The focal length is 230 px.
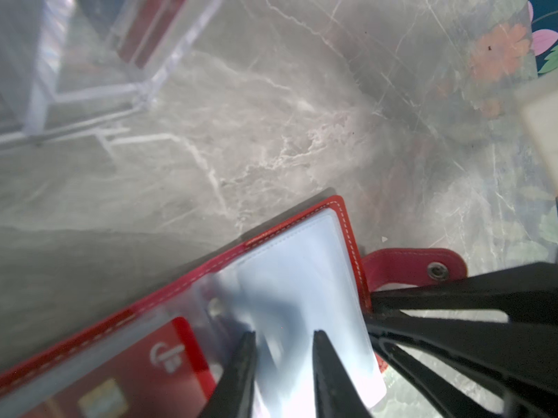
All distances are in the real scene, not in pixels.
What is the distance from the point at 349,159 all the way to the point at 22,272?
0.148 meters

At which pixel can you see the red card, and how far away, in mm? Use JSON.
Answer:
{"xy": [139, 369], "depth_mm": 74}

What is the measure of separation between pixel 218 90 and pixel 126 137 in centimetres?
4.2

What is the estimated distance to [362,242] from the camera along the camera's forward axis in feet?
0.479

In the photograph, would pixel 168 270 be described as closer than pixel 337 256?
Yes

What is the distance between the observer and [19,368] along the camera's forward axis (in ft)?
0.221

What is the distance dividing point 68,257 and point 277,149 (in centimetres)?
9.0

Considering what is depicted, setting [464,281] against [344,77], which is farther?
[344,77]

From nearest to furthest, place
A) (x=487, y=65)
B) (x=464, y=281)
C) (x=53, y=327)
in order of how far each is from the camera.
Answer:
(x=53, y=327), (x=464, y=281), (x=487, y=65)

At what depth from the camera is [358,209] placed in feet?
0.479

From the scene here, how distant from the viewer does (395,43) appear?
17.8cm

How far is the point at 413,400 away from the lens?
0.555 feet

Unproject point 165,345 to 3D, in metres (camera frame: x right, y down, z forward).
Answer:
(-0.037, 0.042, 0.079)

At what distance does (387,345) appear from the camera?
0.115 meters

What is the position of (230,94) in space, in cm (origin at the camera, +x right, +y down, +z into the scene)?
(-2.2, -4.9, 10.9)

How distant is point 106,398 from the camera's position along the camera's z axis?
0.229 feet

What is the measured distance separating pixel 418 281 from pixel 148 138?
137mm

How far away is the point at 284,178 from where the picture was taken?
12.0 cm
